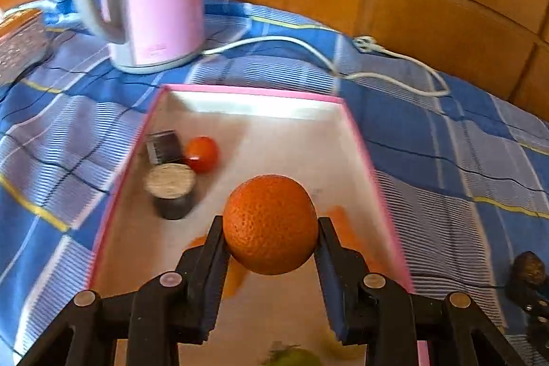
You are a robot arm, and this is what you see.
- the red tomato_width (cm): 3
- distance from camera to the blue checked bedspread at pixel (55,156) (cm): 22
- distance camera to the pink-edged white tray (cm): 29
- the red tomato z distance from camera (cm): 22
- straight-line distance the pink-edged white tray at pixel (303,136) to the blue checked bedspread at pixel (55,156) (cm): 25
